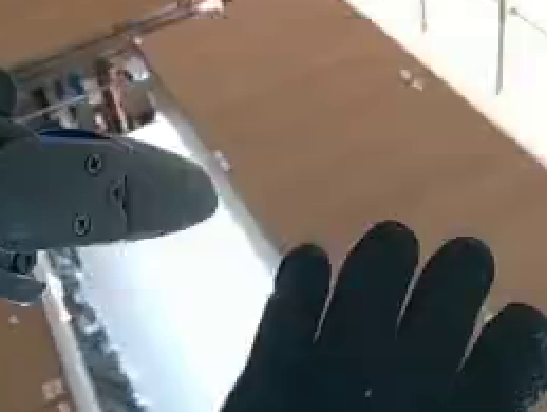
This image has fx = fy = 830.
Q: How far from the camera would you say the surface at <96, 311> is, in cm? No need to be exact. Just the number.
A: 258
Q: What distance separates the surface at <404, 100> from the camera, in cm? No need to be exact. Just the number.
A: 280
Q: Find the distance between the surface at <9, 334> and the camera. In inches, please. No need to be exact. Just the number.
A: 92
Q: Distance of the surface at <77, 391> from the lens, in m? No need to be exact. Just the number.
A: 2.19
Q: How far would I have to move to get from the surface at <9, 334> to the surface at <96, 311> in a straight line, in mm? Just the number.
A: 315
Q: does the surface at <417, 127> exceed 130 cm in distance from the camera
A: yes
